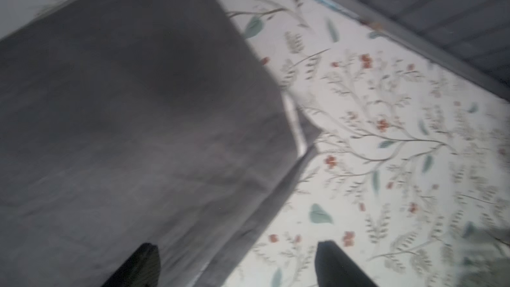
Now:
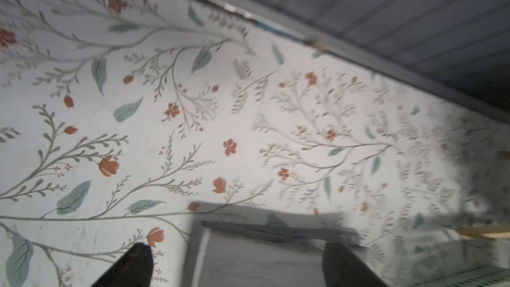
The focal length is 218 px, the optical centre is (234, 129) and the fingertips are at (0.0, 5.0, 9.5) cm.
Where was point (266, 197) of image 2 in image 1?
[311, 185]
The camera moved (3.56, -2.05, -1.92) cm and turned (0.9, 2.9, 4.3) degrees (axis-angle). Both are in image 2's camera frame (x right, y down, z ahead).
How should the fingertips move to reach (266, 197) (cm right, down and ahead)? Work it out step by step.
In image 1: (311, 185)
Lens distortion: small
With the camera's turn undone = (311, 185) rotated by (-0.9, -2.9, -4.3) degrees = (303, 182)
Parallax in x = 303 - 266 = 37 px
Pixels from centre = 303 - 234 = 69 px
Depth = (focal length * move right - pixels from centre * move ahead) / parallax = (218 * 3.56 - 69 * (-1.92)) / 37 = (776.08 - (-132.48)) / 37 = 908.56 / 37 = 24.6 cm
Right of the camera ~ 3.6 cm
Down from the camera ~ 7.2 cm
From the fingertips = (right, down, depth) - fingertips = (3.6, 7.2, 24.6) - (0.0, 5.0, 9.5) = (3.6, 2.2, 15.1) cm
Between the fingers? no
